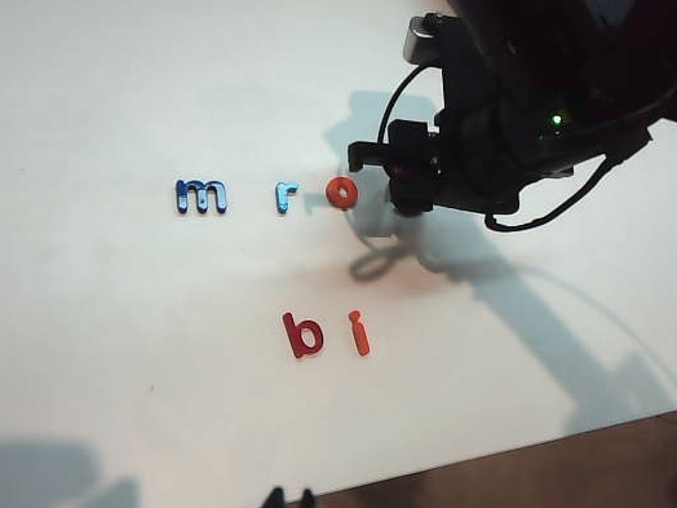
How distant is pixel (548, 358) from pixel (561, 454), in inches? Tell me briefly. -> The real-world distance between pixel (561, 454) and pixel (548, 358) is approximately 36.4in.
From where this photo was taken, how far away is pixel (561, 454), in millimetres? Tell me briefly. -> The depth of pixel (561, 454) is 1257mm.
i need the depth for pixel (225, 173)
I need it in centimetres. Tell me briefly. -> The z-distance from the camera to pixel (225, 173) is 43.7cm.
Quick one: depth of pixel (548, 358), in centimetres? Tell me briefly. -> Seen from the camera, pixel (548, 358) lies at a depth of 46.2cm.
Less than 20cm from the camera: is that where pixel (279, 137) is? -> no
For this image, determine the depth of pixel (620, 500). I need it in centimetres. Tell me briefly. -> The estimated depth of pixel (620, 500) from the camera is 125.8cm.
